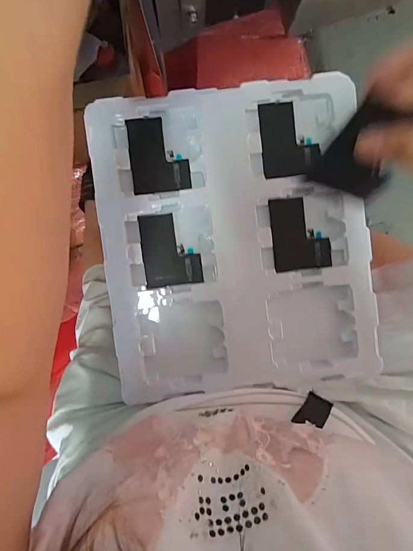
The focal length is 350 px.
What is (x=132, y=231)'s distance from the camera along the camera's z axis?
366 mm

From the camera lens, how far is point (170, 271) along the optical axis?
372 mm

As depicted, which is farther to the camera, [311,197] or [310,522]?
[311,197]

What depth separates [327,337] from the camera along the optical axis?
0.380m

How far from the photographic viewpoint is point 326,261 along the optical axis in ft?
1.241

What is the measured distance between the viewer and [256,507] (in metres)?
0.175

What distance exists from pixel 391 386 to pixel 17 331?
0.377 m

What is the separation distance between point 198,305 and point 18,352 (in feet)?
0.715

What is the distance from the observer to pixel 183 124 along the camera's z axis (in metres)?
0.366

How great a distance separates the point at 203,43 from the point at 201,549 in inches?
38.56

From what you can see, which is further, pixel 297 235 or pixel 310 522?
pixel 297 235

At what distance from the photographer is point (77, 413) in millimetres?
417

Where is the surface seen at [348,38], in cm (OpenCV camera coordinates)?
(37.7, -62.8, 94.9)

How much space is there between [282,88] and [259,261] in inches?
7.12

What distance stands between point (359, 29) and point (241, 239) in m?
0.918

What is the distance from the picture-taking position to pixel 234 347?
36.9cm

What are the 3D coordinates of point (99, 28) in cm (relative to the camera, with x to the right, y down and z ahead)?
(-20.1, -46.1, 66.0)

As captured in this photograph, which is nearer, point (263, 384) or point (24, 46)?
point (24, 46)

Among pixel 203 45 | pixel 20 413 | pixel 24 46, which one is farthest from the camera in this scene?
pixel 203 45

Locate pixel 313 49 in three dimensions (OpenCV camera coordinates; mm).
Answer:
(285, -605, 955)

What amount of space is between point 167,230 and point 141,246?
0.105ft

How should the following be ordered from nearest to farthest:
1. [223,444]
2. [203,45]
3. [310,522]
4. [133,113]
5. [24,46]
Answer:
[24,46], [310,522], [223,444], [133,113], [203,45]

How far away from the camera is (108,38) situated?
67.5cm
